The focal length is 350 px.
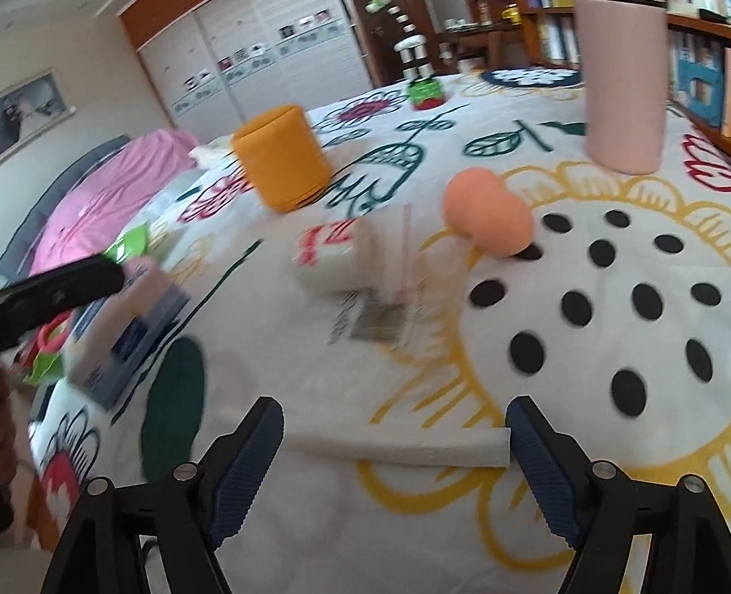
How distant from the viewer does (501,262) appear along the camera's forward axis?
0.545 feet

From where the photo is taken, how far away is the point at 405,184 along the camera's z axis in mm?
253

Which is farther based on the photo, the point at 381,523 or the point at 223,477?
the point at 381,523

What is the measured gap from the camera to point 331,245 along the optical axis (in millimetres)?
168

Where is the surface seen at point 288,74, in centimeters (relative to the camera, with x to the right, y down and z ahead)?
(-84.5, -228.7, 296.7)

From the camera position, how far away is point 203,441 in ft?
0.523

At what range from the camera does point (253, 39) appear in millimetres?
2670

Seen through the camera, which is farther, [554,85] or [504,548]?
[554,85]

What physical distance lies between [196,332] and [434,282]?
0.169 meters

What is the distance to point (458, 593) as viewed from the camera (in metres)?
0.078

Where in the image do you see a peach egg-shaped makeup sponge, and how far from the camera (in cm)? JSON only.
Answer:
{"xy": [486, 218], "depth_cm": 15.8}

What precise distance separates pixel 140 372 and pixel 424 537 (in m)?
0.237

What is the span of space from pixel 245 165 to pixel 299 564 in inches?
10.78

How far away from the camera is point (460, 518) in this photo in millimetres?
97

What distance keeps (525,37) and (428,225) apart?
1.622 m

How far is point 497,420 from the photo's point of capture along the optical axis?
11.6 cm

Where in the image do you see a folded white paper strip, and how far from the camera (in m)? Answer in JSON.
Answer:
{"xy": [394, 444], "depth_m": 0.120}

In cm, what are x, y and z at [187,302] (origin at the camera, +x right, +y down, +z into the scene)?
(-14.8, 0.4, 25.9)

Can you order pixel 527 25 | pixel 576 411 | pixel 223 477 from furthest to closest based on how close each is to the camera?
pixel 527 25 > pixel 576 411 > pixel 223 477
